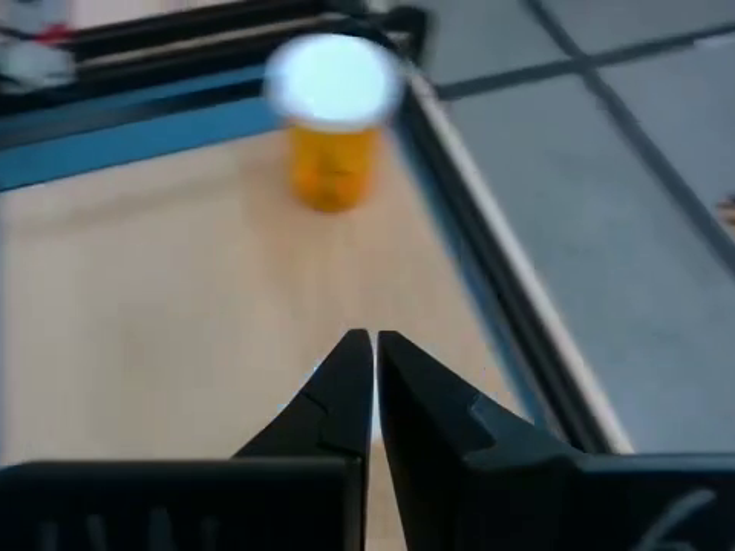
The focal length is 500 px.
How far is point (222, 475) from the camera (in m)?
0.035
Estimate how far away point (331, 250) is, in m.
0.229
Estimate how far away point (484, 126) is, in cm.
153.1
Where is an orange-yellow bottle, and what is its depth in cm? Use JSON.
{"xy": [333, 71], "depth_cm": 18.9}
